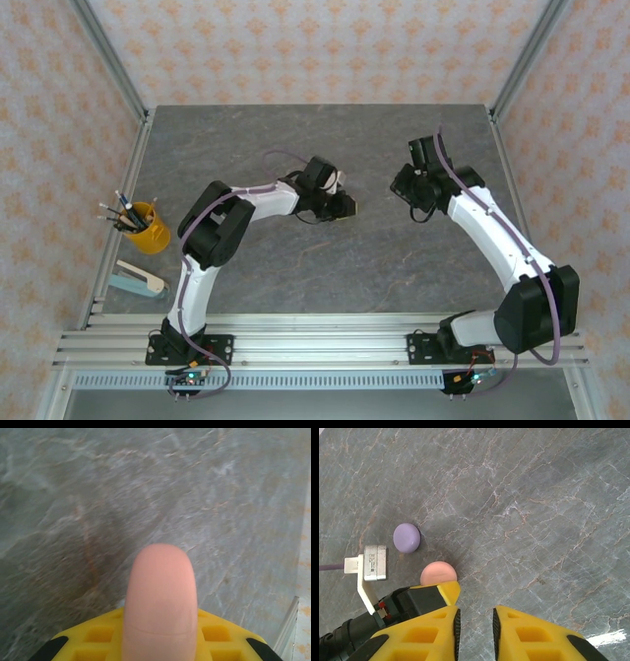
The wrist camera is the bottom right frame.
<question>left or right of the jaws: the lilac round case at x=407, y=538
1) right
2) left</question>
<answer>2</answer>
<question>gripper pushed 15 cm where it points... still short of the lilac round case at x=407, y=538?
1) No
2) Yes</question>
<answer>2</answer>
